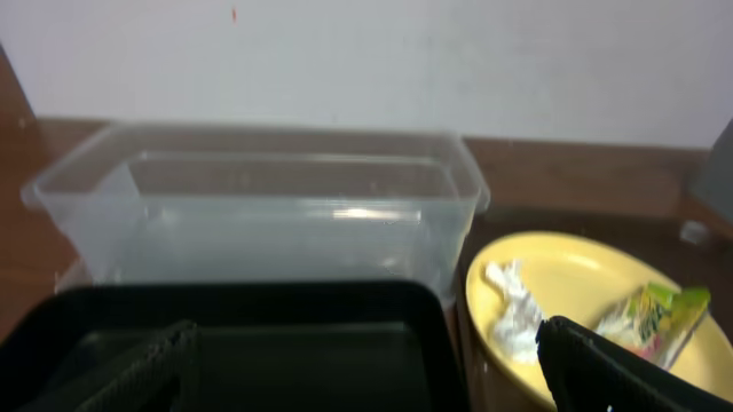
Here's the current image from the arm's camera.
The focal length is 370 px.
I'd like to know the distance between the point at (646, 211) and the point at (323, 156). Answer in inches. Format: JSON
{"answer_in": 15.4}

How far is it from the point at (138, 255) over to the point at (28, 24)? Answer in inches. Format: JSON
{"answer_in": 19.4}

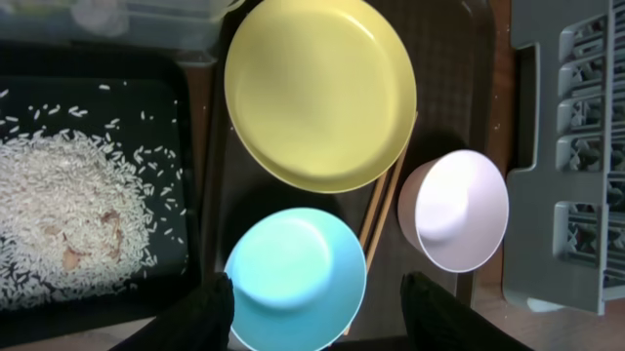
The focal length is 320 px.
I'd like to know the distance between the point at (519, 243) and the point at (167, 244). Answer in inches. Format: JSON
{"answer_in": 15.2}

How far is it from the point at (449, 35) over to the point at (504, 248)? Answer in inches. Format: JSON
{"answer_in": 10.5}

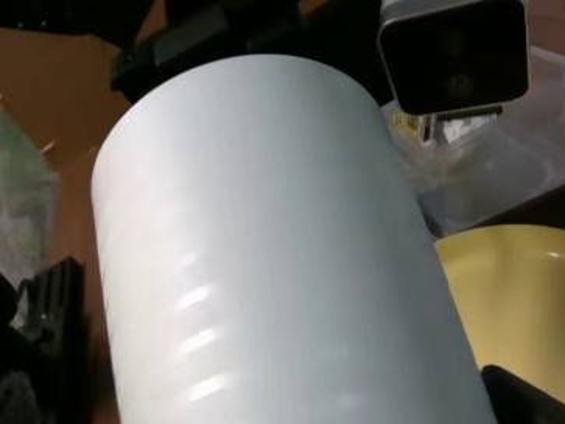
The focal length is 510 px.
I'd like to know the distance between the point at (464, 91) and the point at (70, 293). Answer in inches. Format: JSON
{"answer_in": 21.0}

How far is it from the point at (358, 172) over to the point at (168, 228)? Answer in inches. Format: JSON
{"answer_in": 1.4}

